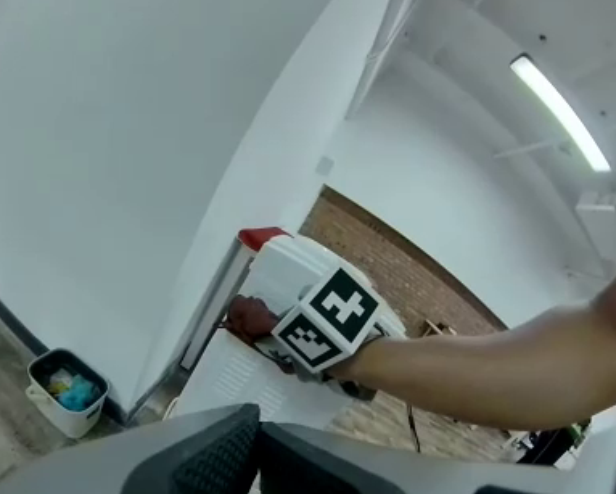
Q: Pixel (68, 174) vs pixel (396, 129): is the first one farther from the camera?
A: no
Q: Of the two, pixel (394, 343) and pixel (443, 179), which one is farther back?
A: pixel (443, 179)
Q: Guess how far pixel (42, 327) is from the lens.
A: 50.0cm
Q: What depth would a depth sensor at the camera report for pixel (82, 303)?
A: 49.3cm
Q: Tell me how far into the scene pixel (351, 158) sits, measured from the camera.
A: 277.8cm
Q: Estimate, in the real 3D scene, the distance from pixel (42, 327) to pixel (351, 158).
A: 293.8cm
